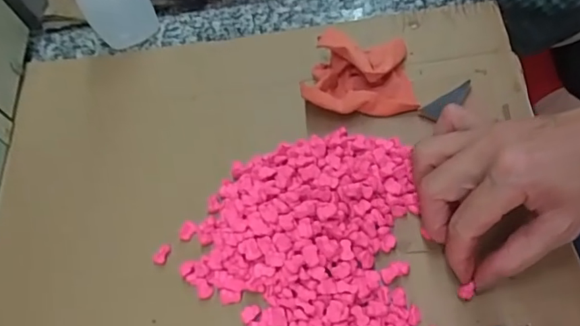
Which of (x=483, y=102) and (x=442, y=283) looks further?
(x=483, y=102)

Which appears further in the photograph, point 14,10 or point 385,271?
point 14,10

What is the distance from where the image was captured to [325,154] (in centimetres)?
33.0

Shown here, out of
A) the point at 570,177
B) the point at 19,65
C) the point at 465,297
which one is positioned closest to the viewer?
the point at 570,177

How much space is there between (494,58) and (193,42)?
0.225m

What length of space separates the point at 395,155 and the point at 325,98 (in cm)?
5.9

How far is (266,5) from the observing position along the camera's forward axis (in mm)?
438

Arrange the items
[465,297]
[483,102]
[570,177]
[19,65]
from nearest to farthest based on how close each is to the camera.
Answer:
[570,177], [465,297], [483,102], [19,65]

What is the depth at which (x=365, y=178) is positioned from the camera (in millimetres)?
312

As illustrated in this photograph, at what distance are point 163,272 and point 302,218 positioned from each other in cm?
9.2

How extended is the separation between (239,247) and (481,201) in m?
0.139

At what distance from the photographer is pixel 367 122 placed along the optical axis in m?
0.350

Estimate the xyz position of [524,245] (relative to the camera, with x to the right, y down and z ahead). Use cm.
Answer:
(12.1, 4.2, 25.1)

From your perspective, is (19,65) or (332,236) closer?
(332,236)

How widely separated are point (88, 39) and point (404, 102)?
25.7cm

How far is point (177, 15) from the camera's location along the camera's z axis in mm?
456

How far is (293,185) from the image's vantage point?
316mm

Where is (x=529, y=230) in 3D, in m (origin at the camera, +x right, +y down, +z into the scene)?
(0.123, 0.034, 0.249)

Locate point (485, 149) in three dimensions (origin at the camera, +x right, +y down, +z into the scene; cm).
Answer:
(9.9, -0.7, 25.0)

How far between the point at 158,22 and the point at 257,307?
249 millimetres

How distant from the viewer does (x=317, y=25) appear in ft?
1.356

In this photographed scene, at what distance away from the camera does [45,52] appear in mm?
458

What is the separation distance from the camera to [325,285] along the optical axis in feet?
0.924
